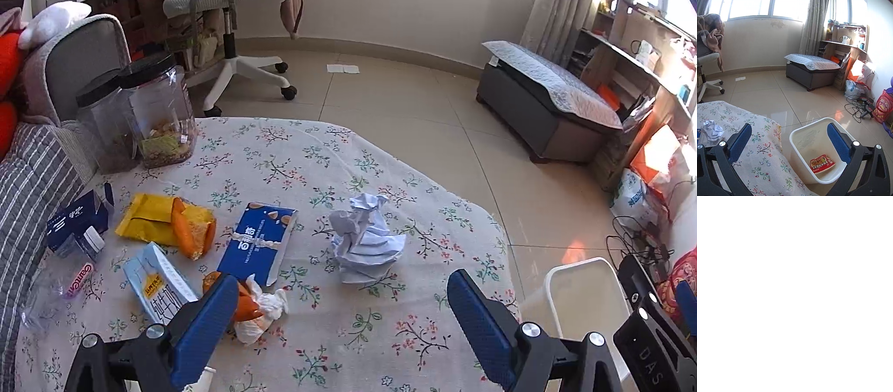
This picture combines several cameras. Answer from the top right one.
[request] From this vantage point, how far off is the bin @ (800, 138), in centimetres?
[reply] about 35.4 centimetres
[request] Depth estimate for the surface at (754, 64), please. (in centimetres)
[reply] about 154.3 centimetres
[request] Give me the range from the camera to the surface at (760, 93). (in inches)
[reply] about 39.1 inches
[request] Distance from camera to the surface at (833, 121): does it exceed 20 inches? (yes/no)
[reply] no
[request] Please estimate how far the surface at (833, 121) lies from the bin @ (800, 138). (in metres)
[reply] about 0.161 metres
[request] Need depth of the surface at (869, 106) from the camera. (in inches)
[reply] about 31.5 inches
